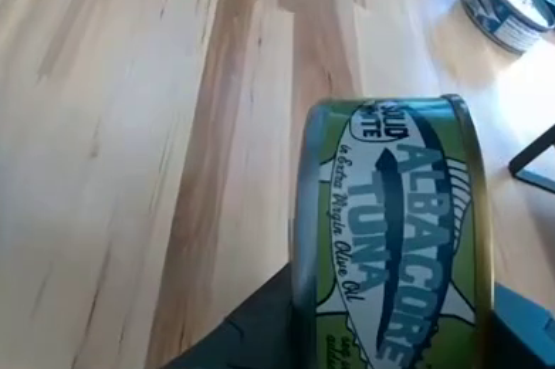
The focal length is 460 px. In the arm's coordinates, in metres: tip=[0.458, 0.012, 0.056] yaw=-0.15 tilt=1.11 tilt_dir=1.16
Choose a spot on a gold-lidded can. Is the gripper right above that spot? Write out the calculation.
Gold-lidded can: pixel (391, 232)
Going straight down, the gripper lands at: (278, 365)
Offset right in the image ≈ -0.018 m, after correcting for the viewing angle (in raw pixels, the point is right of the landing spot)
Offset up in the image ≈ -0.010 m, after correcting for the viewing angle (in raw pixels, the point is above the landing spot)
Image right, in the arm's axes = (cos(yaw), sin(yaw)) = (cos(-0.15), sin(-0.15)) = (0.989, -0.149)
Image up, in the arm's axes = (-sin(yaw), cos(yaw)) = (0.149, 0.989)
Move = offset right · image right + offset up · image up = -0.018 · (0.989, -0.149) + (-0.010) · (0.149, 0.989) = (-0.019, -0.007) m
Target = tip + move = (0.458, 0.012) + (-0.019, -0.007) = (0.439, 0.005) m
Distance to move = √((-0.019)² + (-0.007)²) = 0.02025 m
Lined up (within 0.02 m)? 0.02025 ≥ 0.02, so no
